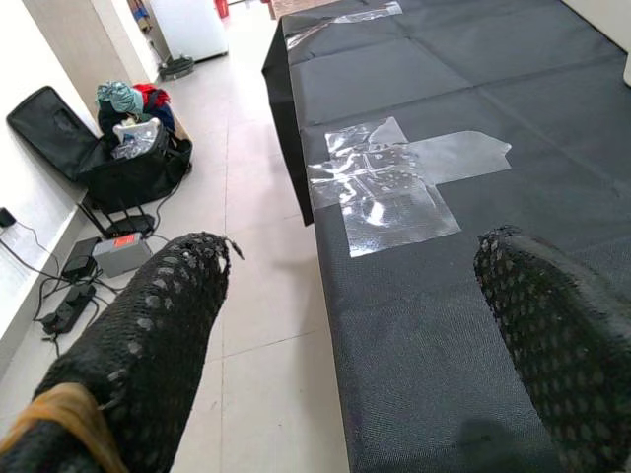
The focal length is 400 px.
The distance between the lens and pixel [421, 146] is 0.306 meters.
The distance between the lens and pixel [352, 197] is 0.274 meters.
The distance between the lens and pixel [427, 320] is 0.184 meters.
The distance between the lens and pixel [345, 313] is 0.198 meters.
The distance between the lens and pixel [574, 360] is 0.063 meters.
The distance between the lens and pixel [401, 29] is 0.556 meters.
